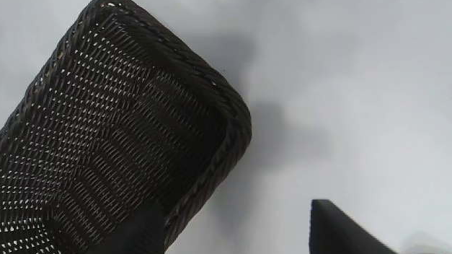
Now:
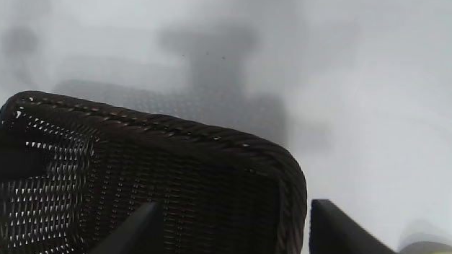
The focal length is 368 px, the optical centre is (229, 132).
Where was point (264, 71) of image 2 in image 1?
[263, 77]
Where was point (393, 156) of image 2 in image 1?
[393, 164]
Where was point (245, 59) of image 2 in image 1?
[244, 65]
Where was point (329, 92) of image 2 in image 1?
[328, 98]
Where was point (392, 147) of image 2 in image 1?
[392, 155]
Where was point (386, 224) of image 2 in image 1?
[385, 233]
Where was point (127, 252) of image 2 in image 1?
on the gripper
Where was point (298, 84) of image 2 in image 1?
[297, 90]
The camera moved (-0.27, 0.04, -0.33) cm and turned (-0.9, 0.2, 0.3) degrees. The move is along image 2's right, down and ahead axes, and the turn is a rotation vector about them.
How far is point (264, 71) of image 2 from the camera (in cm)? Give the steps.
Match in image 1: (263, 77)
Lens distortion: small
With the camera's turn undone = (263, 77) rotated by (0.9, -0.2, -0.3) degrees = (261, 71)
Shift in x = 261 - 264 = -3 px, too small to triangulate
Estimated depth ~ 35.2 cm
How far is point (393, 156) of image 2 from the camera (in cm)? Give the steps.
Match in image 1: (393, 164)
Lens distortion: small
With the camera's turn undone = (393, 164) rotated by (0.9, -0.2, -0.3) degrees = (391, 157)
Shift in x = 391 - 393 = -2 px, too small to triangulate
Estimated depth ~ 30.1 cm
